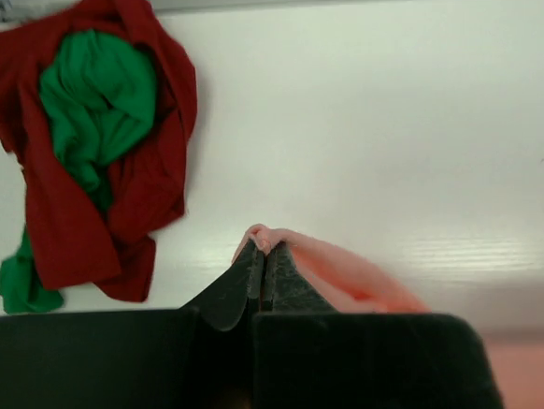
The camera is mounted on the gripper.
is the camera less than 70 centimetres away from pixel <522, 255>
Return a boolean.
True

Find the depth of pixel <299, 152>. [centimeters]
The camera is 38.9 centimetres from pixel <299, 152>.

Report the depth value at the dark red t-shirt near <78, 222>. [centimeters]
I'd say 34.6 centimetres.

depth of the bright green t-shirt near <96, 101>
[centimeters]
Around 35.3 centimetres.

Are the camera and pixel <427, 91> more than 60 centimetres apart? Return a boolean.
False

